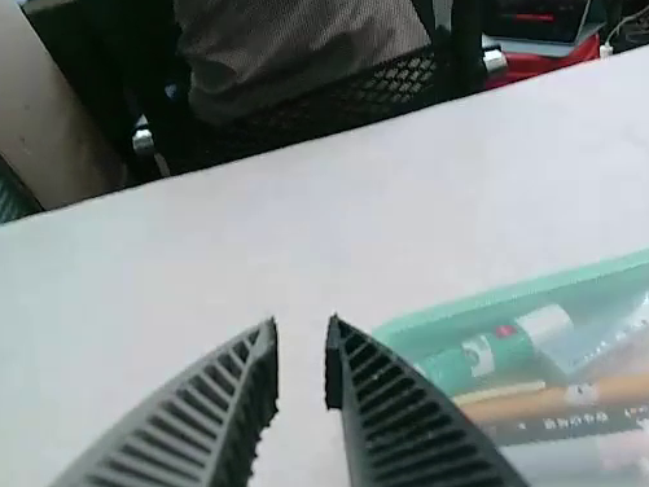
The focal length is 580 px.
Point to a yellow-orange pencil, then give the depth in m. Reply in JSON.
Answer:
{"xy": [626, 385], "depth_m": 0.241}

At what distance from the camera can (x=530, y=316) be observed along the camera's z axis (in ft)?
0.894

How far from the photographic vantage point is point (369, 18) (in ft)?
2.297

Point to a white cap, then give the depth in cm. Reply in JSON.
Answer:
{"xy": [546, 323], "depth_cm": 26.9}

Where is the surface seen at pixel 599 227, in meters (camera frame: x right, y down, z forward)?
(0.147, -0.009, 0.318)

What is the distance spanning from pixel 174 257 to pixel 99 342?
7.0 centimetres

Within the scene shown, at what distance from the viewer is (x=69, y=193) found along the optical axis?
118.1 centimetres

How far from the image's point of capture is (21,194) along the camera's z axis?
1.051 meters

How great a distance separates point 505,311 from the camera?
0.908ft

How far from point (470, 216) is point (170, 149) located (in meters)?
0.512

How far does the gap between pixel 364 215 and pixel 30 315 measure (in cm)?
21.0

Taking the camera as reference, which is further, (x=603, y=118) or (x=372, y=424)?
(x=603, y=118)

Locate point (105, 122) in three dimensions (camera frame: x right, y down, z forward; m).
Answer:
(-0.541, -0.299, 1.427)

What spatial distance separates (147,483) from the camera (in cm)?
8.6

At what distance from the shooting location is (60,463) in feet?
0.854

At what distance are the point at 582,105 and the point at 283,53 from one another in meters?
0.388

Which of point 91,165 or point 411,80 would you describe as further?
point 91,165

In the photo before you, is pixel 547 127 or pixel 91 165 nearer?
pixel 547 127

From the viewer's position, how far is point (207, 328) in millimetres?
303
